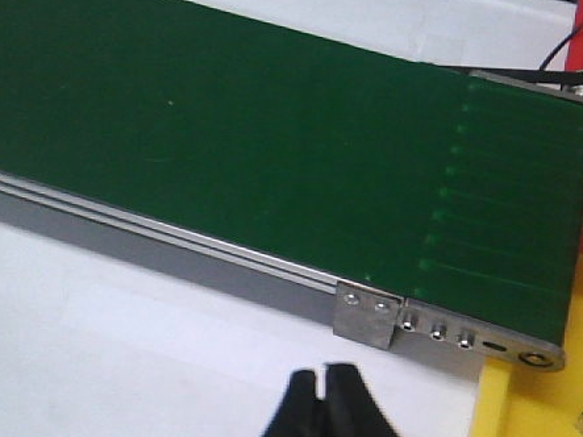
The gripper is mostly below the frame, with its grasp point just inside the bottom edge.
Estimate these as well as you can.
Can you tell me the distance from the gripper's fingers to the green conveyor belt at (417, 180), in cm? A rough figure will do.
Roughly 25 centimeters
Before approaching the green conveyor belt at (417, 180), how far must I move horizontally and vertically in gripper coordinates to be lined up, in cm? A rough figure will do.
Right 5 centimeters and down 2 centimeters
